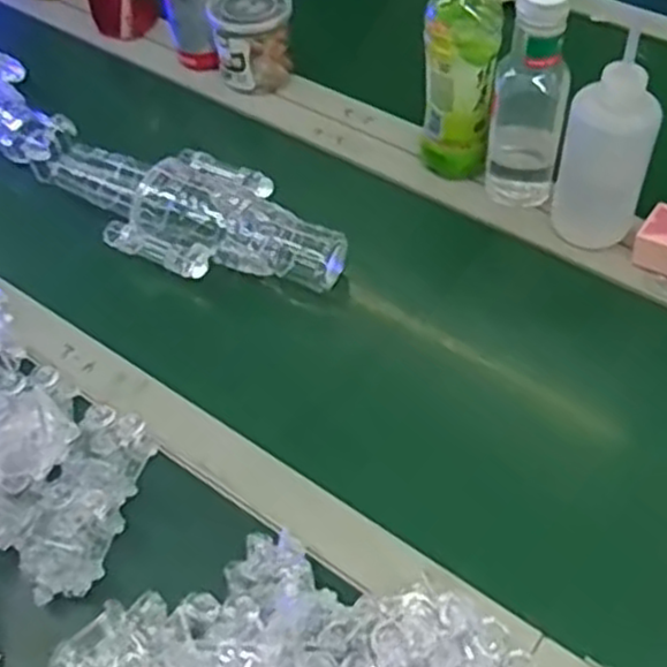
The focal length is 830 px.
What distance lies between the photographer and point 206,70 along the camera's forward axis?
0.901 meters

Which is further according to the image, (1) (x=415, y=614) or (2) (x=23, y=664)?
(2) (x=23, y=664)

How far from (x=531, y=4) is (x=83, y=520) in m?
0.491

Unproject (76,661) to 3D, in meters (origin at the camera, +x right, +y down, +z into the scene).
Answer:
(-0.143, 0.184, 0.497)

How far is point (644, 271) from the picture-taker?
0.693 m

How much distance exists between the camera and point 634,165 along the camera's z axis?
25.35 inches

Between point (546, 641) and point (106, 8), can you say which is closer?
point (546, 641)

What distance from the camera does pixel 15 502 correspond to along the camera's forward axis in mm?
566

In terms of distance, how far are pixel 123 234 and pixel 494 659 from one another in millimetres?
445

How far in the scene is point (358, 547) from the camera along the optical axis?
619 millimetres

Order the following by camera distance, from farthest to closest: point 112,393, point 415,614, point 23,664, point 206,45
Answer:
point 206,45 → point 112,393 → point 23,664 → point 415,614

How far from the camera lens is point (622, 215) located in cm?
69.0

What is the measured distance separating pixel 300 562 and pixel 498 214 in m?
0.391

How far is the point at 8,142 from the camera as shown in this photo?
0.811 metres

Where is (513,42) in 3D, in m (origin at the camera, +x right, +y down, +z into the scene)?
(0.147, -0.238, 0.646)

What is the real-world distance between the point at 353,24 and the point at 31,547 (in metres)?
1.127

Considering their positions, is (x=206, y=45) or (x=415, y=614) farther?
(x=206, y=45)

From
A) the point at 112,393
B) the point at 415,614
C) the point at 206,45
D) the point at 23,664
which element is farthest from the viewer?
the point at 206,45

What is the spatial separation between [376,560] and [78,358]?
0.914 ft

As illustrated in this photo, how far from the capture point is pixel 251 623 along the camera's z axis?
475mm

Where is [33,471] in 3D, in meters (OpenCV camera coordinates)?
(-0.195, 0.089, 0.569)

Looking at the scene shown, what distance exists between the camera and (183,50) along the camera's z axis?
0.897 meters

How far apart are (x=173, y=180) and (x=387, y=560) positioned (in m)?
0.359
